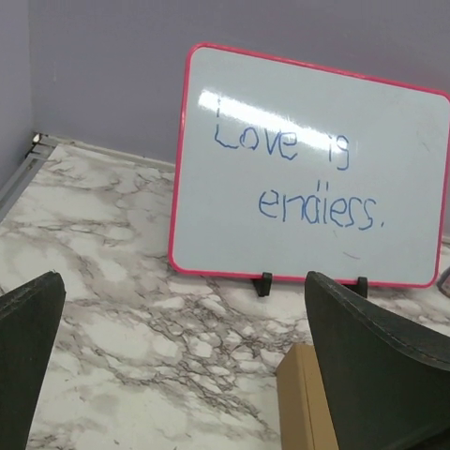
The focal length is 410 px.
Determine whether the cardboard @ x=305, y=416 must move left or right to become horizontally centred in the image. Format: JSON
Answer:
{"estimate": "left"}
Does the whiteboard @ x=313, y=152 have to move left or right to be centred horizontally in the picture? Format: JSON
Answer:
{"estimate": "left"}
To get the cardboard @ x=305, y=416 onto the whiteboard @ x=313, y=152, is the required image direction down or up? Format: JSON
Answer:
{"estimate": "up"}
The cardboard @ x=305, y=416 stays put while the whiteboard @ x=313, y=152 is moved to it. Is that move closer to the camera or farther from the camera? Format: JSON
Answer:
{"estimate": "closer"}
